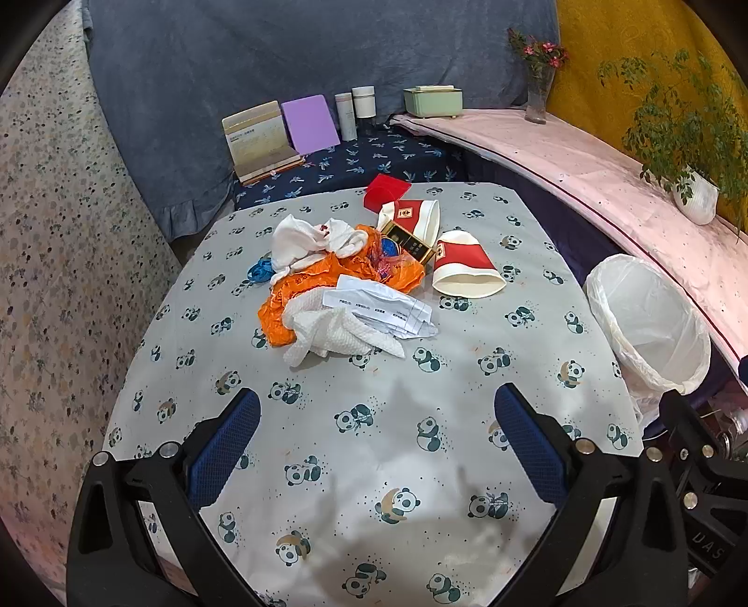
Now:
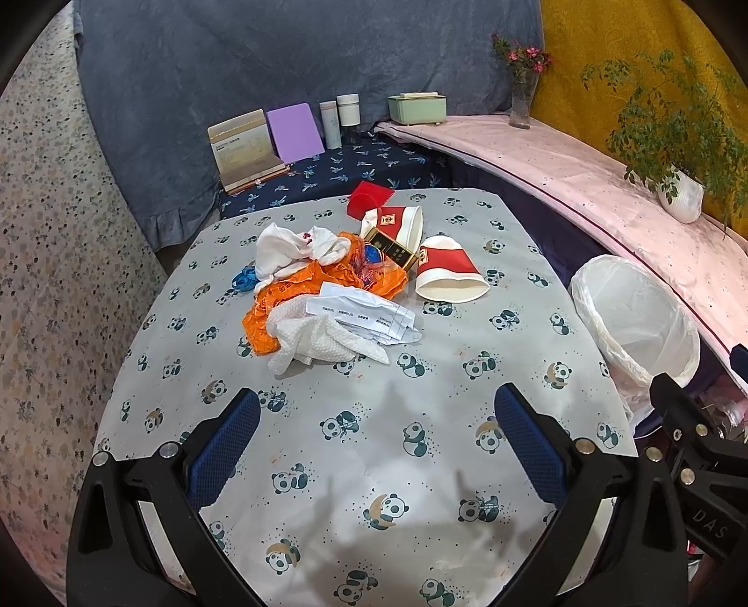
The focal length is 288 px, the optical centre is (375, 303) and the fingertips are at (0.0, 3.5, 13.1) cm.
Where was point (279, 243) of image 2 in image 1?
[296, 236]
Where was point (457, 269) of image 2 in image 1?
[474, 264]
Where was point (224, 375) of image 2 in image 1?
[238, 367]
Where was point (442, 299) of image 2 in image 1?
[459, 294]
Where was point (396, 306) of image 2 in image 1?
[413, 300]
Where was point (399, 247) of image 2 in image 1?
[416, 241]
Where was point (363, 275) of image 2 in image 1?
[380, 268]
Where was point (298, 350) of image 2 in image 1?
[314, 342]
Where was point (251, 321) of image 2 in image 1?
[266, 313]
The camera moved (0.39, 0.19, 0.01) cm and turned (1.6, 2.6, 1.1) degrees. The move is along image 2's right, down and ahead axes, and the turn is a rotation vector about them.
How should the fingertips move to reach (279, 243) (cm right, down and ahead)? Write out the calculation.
Match in image 1: (296, 236)
Lens distortion: small
Corrected for the turn = (296, 236) rotated by (-1.6, -2.6, -1.1) degrees = (281, 245)
Shift in x = 281 - 279 = 2 px, too small to triangulate
Depth ≈ 34.0 cm
Right of the camera ≈ -11.9 cm
Down from the camera ≈ -7.4 cm
Offset = (right, down, depth) - fingertips = (-11.9, -7.4, 34.0) - (0.0, 3.5, 13.1) = (-11.9, -10.9, 20.9) cm
Would closing now pinch that exact spot? no
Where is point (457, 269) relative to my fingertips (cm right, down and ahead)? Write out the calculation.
Match in image 1: (474, 264)
Lens distortion: small
Corrected for the turn = (474, 264) rotated by (-1.6, -2.6, -1.1) degrees = (459, 271)
Shift in x = 459 - 457 = 2 px, too small to triangulate
Depth ≈ 34.0 cm
Right of the camera ≈ 10.0 cm
Down from the camera ≈ -4.2 cm
Offset = (right, down, depth) - fingertips = (10.0, -4.2, 34.0) - (0.0, 3.5, 13.1) = (10.0, -7.7, 20.9) cm
Would closing now pinch that exact spot? no
